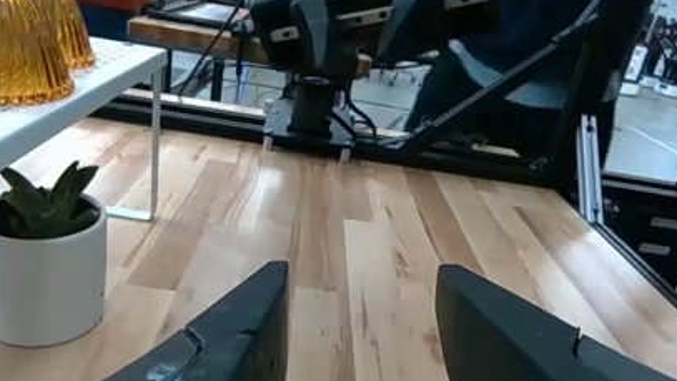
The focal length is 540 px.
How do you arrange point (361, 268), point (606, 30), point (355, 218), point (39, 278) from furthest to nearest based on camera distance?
point (606, 30) > point (355, 218) > point (361, 268) > point (39, 278)

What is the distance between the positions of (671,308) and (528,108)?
413mm

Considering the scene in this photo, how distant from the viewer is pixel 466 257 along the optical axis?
56.2cm

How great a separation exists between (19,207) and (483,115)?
69.6 centimetres

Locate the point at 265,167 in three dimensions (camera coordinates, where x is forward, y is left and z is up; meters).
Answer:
(0.706, 0.097, 0.030)

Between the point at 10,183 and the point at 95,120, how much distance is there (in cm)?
47.5

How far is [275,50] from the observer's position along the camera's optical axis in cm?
44.4

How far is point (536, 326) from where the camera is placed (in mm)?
77

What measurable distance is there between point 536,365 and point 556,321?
1.4 centimetres

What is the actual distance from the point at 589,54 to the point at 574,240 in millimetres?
284

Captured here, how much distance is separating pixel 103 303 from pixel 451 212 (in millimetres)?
433

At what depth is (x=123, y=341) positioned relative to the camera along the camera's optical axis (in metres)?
0.340

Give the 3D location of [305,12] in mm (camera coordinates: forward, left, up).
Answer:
(410, 26, 134)

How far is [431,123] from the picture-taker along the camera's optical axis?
32.11 inches

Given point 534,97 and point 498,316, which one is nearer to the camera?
point 498,316

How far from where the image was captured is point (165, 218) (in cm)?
51.6

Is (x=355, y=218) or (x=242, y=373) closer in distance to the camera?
(x=242, y=373)

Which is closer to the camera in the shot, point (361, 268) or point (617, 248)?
point (361, 268)

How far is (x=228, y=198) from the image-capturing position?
0.592 m

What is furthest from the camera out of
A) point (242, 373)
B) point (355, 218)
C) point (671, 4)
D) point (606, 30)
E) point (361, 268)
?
point (671, 4)

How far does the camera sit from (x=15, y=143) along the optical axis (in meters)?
0.235

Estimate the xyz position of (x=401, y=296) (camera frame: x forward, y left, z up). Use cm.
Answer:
(46.0, -5.3, -9.1)

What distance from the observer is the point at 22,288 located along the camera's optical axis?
309 mm
